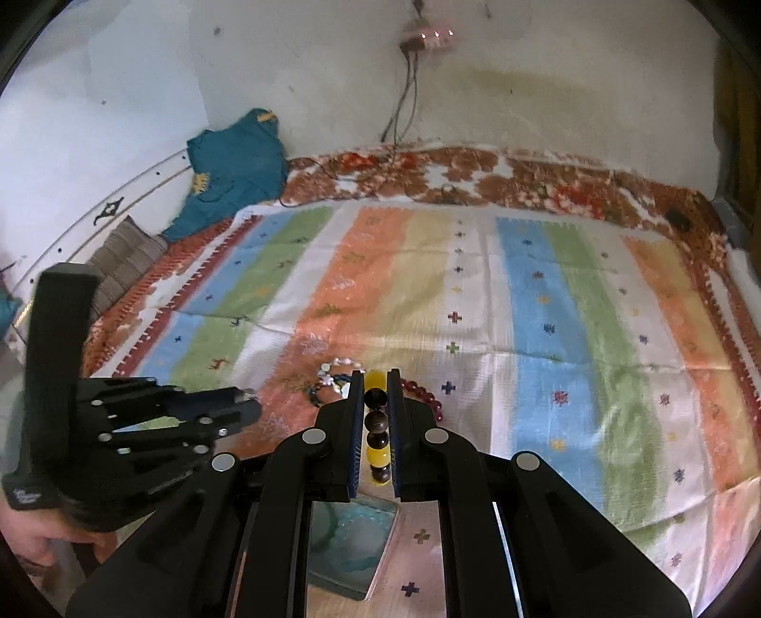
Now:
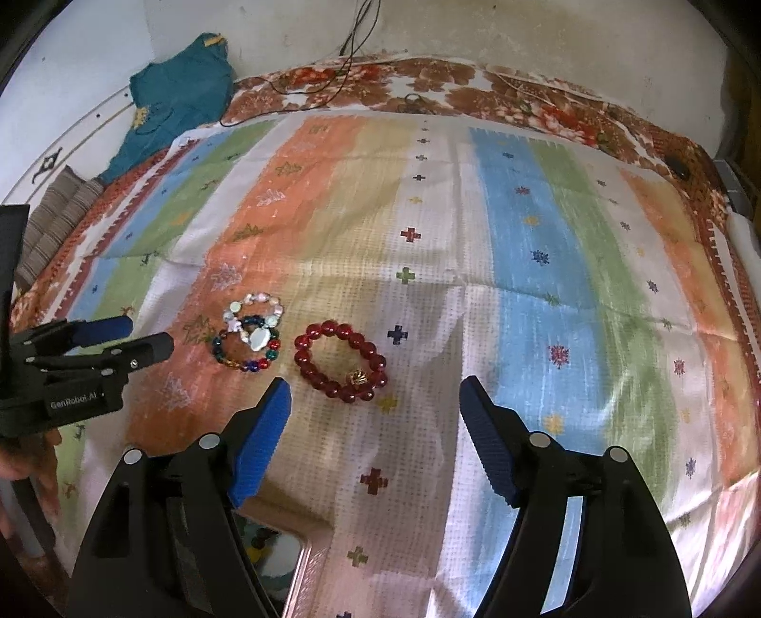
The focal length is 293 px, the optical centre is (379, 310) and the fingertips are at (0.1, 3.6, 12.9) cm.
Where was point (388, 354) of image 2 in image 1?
[443, 400]
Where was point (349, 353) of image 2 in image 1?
[415, 400]
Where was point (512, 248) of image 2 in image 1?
[528, 323]
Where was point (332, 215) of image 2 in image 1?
[395, 301]
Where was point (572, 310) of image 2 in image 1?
[571, 365]
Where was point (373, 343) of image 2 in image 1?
[432, 393]
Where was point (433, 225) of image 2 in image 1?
[470, 309]
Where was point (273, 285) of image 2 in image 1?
[355, 352]
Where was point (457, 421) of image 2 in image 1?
[490, 443]
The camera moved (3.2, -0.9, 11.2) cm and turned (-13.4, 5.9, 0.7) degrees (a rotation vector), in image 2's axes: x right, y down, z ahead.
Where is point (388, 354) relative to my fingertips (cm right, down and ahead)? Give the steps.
Match in image 1: (443, 400)
Lens distortion: too large to triangulate
Estimated depth ~ 22.6 cm
Right of the camera = (x - centre x) * depth / focal length = (388 - 379) * 22.6 / 293 = 0.7 cm
Down from the camera = (y - centre y) * depth / focal length = (354 - 310) * 22.6 / 293 = 3.4 cm
Offset = (right, down, depth) - fingertips = (0.7, 3.4, 22.6) - (0.1, 3.6, 12.9) = (0.6, -0.2, 9.7) cm
Between the fingers? no
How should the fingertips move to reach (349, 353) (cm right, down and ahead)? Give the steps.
Match in image 1: (415, 400)
Lens distortion: too large to triangulate
Estimated depth ~ 22.8 cm
Right of the camera = (x - centre x) * depth / focal length = (349 - 379) * 22.8 / 293 = -2.3 cm
Down from the camera = (y - centre y) * depth / focal length = (353 - 310) * 22.8 / 293 = 3.3 cm
Offset = (right, down, depth) - fingertips = (-2.3, 3.3, 22.8) - (0.1, 3.6, 12.9) = (-2.4, -0.3, 9.9) cm
Between the fingers? no
